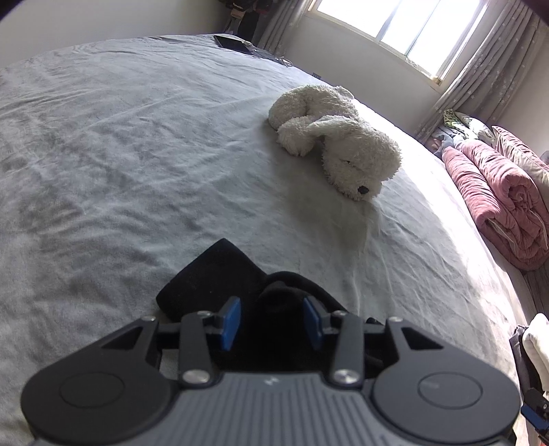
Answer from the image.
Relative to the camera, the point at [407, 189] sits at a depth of 549 mm.
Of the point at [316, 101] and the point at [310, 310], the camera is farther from the point at [316, 101].
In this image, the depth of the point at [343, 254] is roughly 294 mm.
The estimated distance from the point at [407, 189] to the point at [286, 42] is 2103 mm.
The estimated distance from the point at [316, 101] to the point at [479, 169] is 921 mm.
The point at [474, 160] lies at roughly 853 mm from the camera.
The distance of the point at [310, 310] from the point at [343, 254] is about 185 mm.
